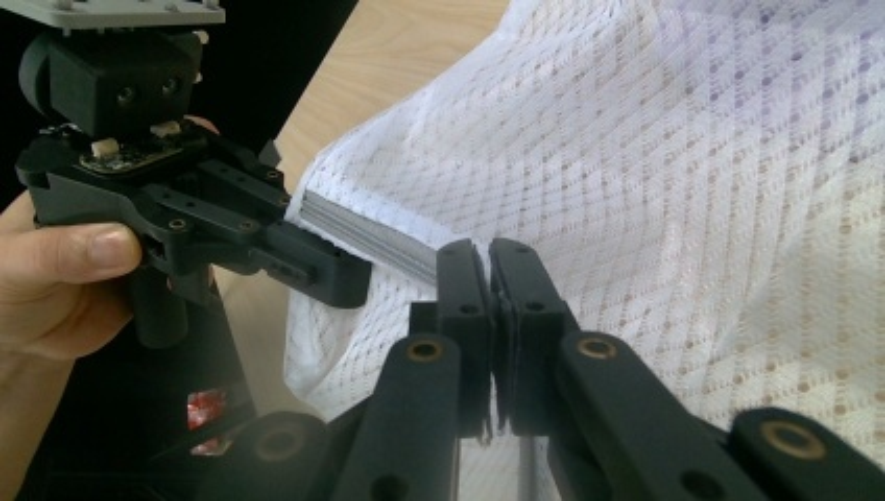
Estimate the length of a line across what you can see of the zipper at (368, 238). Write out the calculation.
Physical size ≈ 1.0 cm
Opposite edges: (362, 253), (377, 222)
Size in pixels = √((377 - 362)² + (253 - 222)²) = 34 px
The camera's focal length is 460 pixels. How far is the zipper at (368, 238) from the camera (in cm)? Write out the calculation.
Depth = focal length × physical size / size in pixels = 460 × 1.0 / 34 = 13.5 cm
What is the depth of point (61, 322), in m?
0.166
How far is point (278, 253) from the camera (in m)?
0.135
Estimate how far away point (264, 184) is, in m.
0.158
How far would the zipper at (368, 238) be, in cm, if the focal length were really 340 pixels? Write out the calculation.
Depth = focal length × physical size / size in pixels = 340 × 1.0 / 34 = 10.0 cm
